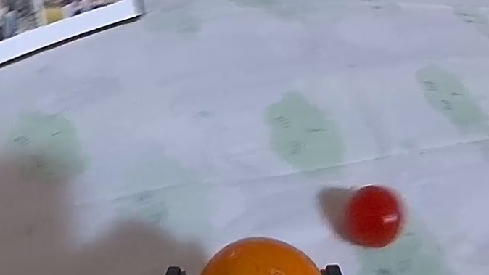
### Quick one: the small red fruit at x=372, y=211 wider than 5 centimeters? Yes or no?
No

### For horizontal centring in the photo, must the small red fruit at x=372, y=211 travel left or right?
left

